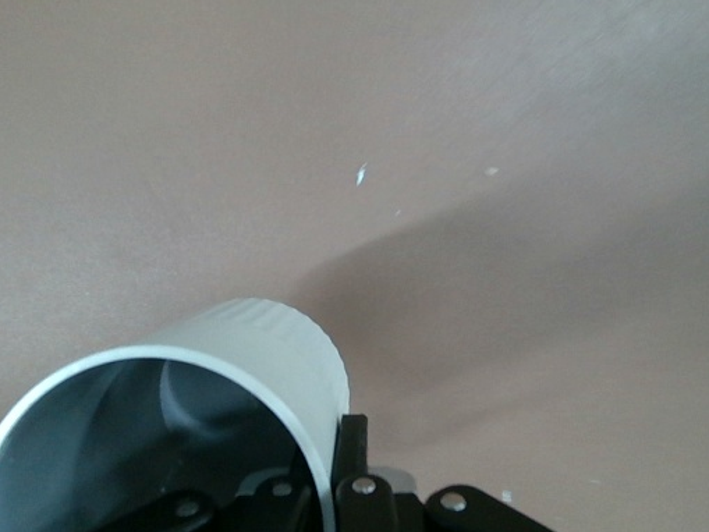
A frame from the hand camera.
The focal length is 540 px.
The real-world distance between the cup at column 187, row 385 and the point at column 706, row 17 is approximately 27.1 centimeters.
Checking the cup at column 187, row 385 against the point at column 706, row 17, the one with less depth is the cup at column 187, row 385.
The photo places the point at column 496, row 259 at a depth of 25.7 centimeters.
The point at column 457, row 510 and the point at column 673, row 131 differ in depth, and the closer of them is the point at column 457, row 510.
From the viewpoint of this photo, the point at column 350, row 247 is 26.2 centimeters away.
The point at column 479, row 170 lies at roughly 25.1 centimeters from the camera.
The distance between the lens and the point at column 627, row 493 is 26.8 centimeters.
